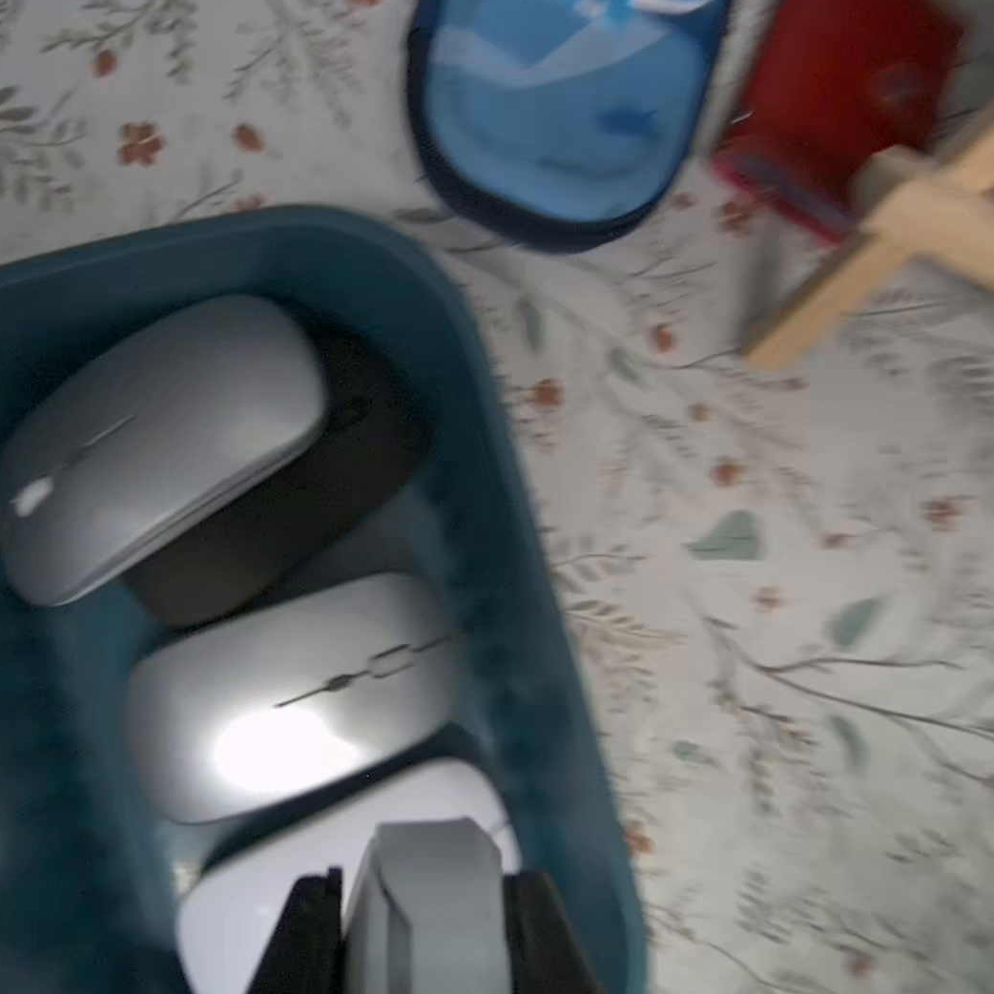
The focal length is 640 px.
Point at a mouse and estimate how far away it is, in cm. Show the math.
Location: (161, 431)
Edge pixels: (92, 360), (198, 520)
Apparent size = sqrt((198 - 92)^2 + (520 - 360)^2) = 192 px
Real size ≈ 5.6 cm
Distance from the camera = focal length * real size / apparent size = 640 * 5.6 / 192 = 18.7 cm
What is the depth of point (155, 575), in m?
0.203
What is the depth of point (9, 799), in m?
0.173
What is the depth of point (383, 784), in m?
0.204
